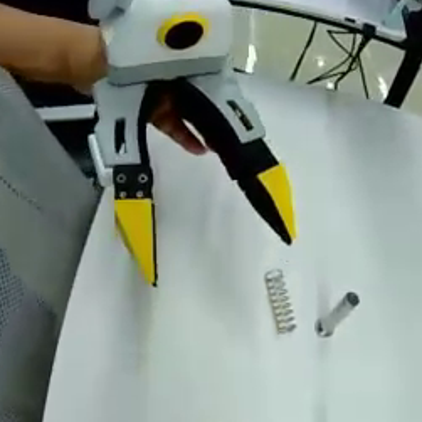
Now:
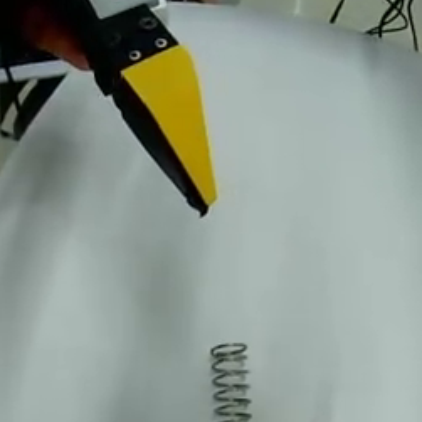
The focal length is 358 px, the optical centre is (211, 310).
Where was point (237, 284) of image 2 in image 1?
[270, 249]
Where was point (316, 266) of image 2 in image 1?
[308, 239]
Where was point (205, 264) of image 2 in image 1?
[252, 240]
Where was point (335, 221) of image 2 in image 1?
[315, 216]
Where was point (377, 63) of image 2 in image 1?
[334, 113]
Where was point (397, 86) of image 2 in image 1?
[347, 129]
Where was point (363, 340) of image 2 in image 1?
[338, 273]
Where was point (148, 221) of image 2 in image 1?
[217, 219]
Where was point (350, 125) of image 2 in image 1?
[318, 160]
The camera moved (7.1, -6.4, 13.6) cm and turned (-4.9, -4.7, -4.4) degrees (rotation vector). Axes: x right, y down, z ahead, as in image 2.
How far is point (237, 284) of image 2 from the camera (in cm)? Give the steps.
In image 1: (270, 249)
Lens distortion: small
With the camera's turn undone = (270, 249) rotated by (4.9, 4.7, 4.4) degrees = (308, 222)
Disparity in x = 308 - 237 = 71 px
Pixels from centre = 308 - 211 = 97 px
Depth = (focal length * move right - pixels from centre * move ahead) / disparity = (358 * 7.1 - 97 * 13.6) / 71 = (2541.8 - 1319.2) / 71 = 1222.6 / 71 = 17.2 cm
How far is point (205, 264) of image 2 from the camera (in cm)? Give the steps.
In image 1: (252, 240)
Lens distortion: small
With the camera's turn undone = (252, 240) rotated by (4.9, 4.7, 4.4) degrees = (290, 211)
Disparity in x = 290 - 205 = 85 px
Pixels from centre = 290 - 211 = 79 px
Depth = (focal length * move right - pixels from centre * move ahead) / disparity = (358 * 7.1 - 79 * 13.6) / 85 = (2541.8 - 1074.4) / 85 = 1467.4 / 85 = 17.3 cm
